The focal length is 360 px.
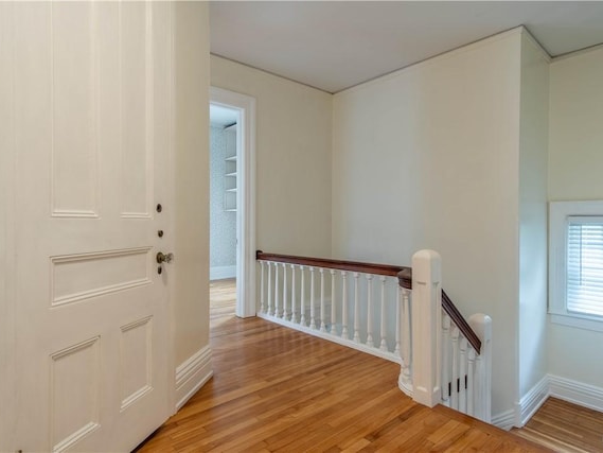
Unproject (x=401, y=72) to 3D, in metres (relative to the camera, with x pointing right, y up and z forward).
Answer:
(1.06, 1.63, 3.82)

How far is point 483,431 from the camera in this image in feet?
6.04

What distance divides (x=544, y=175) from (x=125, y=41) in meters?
3.64

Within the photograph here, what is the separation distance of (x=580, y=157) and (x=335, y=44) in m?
2.53

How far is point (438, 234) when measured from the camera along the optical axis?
11.6 feet

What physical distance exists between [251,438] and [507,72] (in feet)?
10.8

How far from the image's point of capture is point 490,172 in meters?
3.15

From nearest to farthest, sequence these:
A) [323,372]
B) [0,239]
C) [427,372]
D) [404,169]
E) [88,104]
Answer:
[0,239] → [88,104] → [427,372] → [323,372] → [404,169]

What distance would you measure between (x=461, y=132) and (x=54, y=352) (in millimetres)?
3413

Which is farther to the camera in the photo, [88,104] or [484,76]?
[484,76]

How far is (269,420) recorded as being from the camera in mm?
1933

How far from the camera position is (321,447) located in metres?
1.72

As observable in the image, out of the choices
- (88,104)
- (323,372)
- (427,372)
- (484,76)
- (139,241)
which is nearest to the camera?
(88,104)

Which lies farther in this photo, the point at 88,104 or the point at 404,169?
the point at 404,169

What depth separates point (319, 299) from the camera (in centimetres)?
434

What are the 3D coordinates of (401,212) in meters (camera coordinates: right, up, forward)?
(1.07, 0.15, 3.88)

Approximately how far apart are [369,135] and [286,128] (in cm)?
96

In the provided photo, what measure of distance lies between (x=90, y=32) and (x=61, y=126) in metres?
0.41

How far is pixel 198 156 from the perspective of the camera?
2243 millimetres

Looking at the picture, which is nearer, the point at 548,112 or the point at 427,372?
the point at 427,372

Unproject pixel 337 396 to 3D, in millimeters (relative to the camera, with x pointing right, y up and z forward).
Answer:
(220, -1033, 2202)

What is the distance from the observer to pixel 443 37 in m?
3.15

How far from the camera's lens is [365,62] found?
12.0 feet
